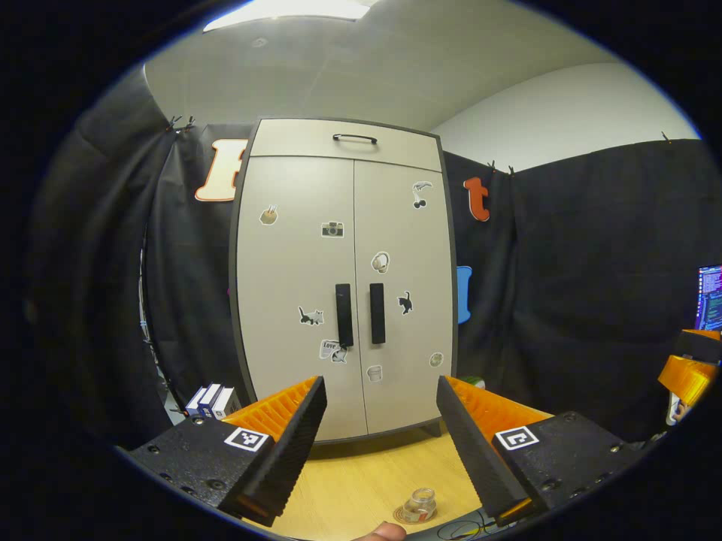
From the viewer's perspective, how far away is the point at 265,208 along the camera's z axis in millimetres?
462

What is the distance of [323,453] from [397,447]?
0.23 metres

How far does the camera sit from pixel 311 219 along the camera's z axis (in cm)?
49.2

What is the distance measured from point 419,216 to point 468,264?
680 mm

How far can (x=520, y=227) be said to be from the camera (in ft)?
3.84

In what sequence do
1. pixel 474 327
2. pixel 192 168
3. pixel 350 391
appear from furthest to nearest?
pixel 474 327
pixel 192 168
pixel 350 391

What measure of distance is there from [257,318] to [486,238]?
3.731 ft

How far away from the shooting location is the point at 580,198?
87.3cm

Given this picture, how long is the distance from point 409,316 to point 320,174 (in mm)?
423

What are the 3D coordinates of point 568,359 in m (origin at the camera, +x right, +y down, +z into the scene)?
(1.260, 0.623, 0.961)

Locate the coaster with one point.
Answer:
[403, 518]

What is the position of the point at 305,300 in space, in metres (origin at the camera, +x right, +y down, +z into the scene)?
(-0.112, 0.067, 0.470)

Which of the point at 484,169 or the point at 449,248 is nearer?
the point at 449,248

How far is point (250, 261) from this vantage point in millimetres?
445

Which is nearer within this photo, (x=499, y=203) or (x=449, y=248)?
(x=449, y=248)

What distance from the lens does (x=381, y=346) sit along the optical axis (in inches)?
20.16

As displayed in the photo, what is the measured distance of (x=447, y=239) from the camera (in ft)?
1.88

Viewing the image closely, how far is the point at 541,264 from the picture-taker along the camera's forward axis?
43.86 inches

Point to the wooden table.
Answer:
[360,480]
